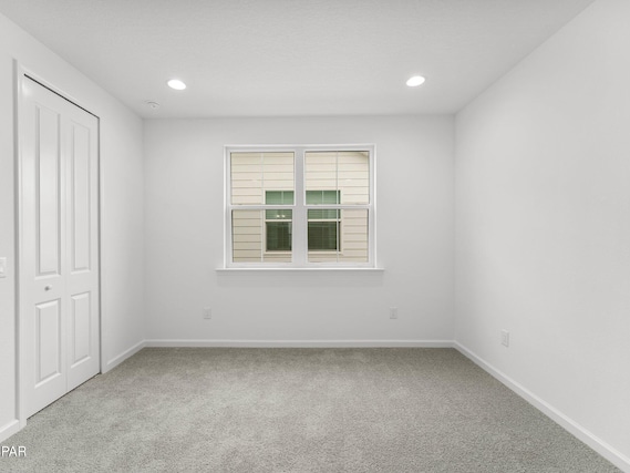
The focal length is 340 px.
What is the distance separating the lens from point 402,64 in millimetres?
2681

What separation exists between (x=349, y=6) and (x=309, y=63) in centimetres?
67

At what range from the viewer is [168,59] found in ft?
8.29

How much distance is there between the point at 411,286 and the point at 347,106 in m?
2.06

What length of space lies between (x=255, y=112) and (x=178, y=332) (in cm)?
259

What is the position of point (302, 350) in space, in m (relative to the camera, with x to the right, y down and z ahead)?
(-0.14, 1.24, 3.70)

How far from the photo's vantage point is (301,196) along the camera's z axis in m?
3.96

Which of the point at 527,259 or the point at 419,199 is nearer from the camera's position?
the point at 527,259

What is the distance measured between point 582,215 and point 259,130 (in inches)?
119

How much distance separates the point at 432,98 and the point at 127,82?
281cm

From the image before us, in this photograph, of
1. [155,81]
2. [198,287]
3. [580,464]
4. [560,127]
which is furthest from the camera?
[198,287]

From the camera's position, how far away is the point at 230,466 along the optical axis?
5.90 ft

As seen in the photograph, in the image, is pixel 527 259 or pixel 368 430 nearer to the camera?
pixel 368 430

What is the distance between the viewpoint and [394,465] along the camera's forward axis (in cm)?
184

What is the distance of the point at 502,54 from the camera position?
2580 millimetres

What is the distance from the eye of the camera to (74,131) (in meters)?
2.66

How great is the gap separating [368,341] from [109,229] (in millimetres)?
2893

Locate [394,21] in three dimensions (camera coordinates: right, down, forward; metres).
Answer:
(0.49, -1.34, 2.15)

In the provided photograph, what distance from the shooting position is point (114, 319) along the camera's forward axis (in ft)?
10.6

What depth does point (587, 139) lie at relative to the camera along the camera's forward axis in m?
2.10

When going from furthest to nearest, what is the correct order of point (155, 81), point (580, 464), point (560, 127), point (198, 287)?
1. point (198, 287)
2. point (155, 81)
3. point (560, 127)
4. point (580, 464)

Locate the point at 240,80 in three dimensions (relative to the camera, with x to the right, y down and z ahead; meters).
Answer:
(-0.64, -1.33, 2.88)

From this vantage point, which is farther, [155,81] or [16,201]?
[155,81]
